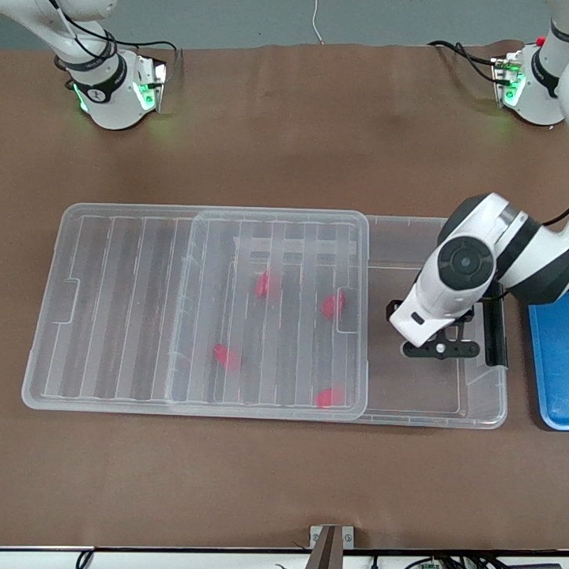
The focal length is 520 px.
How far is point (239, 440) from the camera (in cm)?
103.8
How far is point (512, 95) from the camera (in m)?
1.29
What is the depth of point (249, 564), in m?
0.97
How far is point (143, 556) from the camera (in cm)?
97.3
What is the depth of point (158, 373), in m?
0.89
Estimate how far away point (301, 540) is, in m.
0.97
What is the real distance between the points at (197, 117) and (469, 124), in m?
0.68
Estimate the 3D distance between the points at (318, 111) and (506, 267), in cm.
78.2
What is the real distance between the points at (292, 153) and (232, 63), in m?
0.33
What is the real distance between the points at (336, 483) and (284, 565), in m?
0.17
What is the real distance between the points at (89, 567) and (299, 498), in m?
0.41
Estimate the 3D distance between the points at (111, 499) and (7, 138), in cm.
91.7
